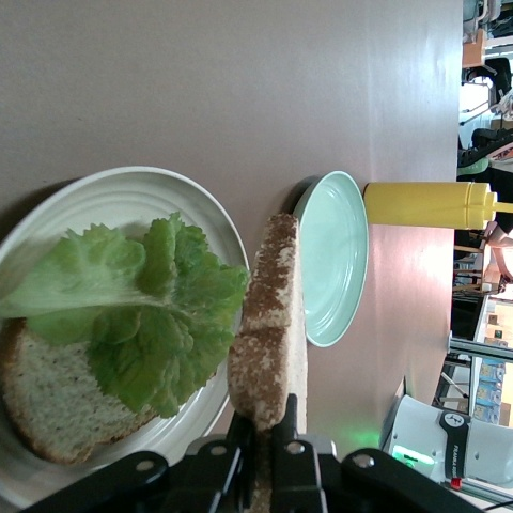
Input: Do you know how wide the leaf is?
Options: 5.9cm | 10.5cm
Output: 10.5cm
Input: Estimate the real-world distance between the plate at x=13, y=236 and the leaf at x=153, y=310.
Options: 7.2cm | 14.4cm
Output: 7.2cm
